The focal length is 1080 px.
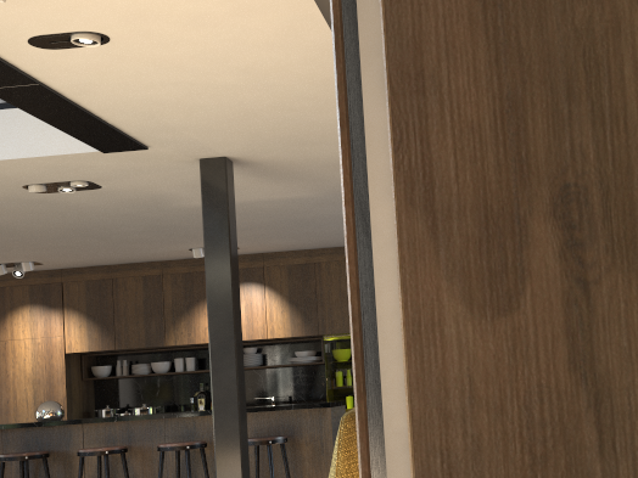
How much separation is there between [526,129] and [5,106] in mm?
6275

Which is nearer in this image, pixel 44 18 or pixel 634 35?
pixel 634 35

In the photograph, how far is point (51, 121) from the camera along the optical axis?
6.02m

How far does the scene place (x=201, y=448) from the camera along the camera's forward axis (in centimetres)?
864

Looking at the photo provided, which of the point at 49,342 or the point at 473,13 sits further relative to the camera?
the point at 49,342

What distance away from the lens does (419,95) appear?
1276 mm

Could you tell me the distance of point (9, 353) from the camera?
12482 millimetres

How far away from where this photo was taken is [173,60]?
5.10m

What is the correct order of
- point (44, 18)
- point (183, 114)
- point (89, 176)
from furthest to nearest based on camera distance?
1. point (89, 176)
2. point (183, 114)
3. point (44, 18)

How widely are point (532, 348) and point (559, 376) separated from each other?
44 millimetres

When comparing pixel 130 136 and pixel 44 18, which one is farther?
pixel 130 136

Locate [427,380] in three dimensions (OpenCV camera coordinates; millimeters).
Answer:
(125, 163, 1233)

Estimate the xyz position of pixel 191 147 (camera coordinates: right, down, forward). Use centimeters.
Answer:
(-78, -56, 686)

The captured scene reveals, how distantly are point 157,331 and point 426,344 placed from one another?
439 inches

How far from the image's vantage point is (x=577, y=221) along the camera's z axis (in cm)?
122

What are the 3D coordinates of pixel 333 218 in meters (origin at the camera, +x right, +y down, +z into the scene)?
(0.13, -0.19, 9.92)

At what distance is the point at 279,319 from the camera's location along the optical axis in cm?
1194

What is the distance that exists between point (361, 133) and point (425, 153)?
258mm

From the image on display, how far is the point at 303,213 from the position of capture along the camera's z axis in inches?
377

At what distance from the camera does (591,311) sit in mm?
1207

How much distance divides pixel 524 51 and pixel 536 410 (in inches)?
16.5

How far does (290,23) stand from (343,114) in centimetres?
344

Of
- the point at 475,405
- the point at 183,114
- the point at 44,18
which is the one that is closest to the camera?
the point at 475,405
